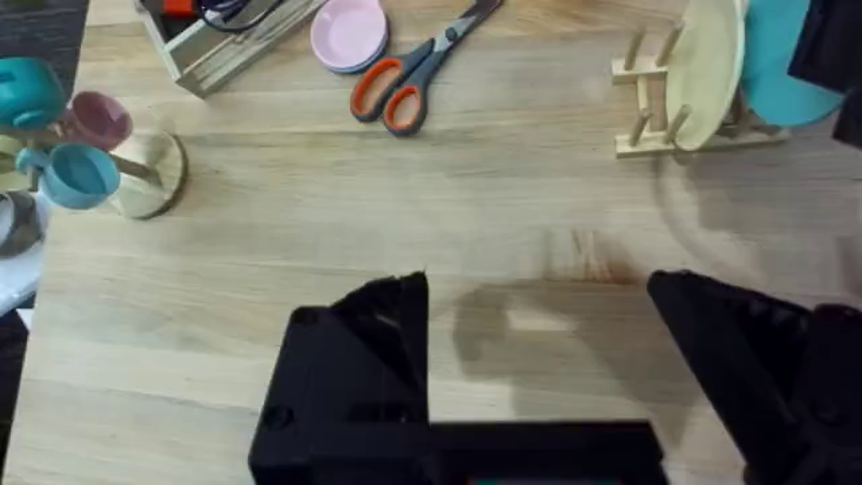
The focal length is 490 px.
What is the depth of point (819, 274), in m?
0.373
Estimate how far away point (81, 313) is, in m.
0.528
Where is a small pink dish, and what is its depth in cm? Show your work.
Location: (348, 33)
Edges: (310, 37), (387, 37)
Span in pixels = 387 - 310 = 77 px
True span: about 8.0 cm
Depth = focal length * true span / span in pixels = 490 * 8.0 / 77 = 50.9 cm
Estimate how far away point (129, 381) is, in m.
0.501
